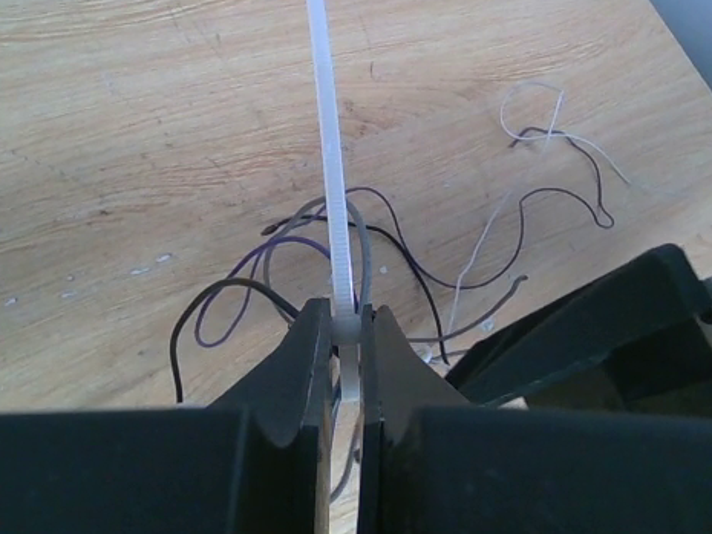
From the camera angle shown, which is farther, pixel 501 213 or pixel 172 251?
pixel 501 213

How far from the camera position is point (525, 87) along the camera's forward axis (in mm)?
522

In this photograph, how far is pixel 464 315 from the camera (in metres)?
0.415

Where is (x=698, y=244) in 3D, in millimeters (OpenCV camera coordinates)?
(317, -21, 554)

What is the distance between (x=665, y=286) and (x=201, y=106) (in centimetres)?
30.0

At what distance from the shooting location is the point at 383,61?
1.511 feet

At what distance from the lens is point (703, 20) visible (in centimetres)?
69.8

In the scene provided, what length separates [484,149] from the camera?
0.475 meters

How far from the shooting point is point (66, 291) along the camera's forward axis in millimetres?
311

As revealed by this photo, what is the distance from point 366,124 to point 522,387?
0.279m

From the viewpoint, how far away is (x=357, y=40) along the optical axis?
457 mm

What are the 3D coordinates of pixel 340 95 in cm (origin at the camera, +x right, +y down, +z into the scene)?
(-1.1, -12.4, 43.2)

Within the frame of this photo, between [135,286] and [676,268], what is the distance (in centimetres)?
26.3

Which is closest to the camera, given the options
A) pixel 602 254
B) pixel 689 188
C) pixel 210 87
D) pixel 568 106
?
pixel 210 87

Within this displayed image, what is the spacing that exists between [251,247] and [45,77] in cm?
15.6

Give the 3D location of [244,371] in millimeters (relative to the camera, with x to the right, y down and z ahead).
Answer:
(-63, 58, 338)

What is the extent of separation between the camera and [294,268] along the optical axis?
37.1 centimetres

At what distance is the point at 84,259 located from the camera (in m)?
0.320

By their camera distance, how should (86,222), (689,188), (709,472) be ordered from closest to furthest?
1. (709,472)
2. (86,222)
3. (689,188)

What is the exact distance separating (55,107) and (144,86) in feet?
0.179

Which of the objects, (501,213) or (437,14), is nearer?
(501,213)

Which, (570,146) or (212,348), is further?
(570,146)

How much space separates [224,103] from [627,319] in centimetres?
29.4
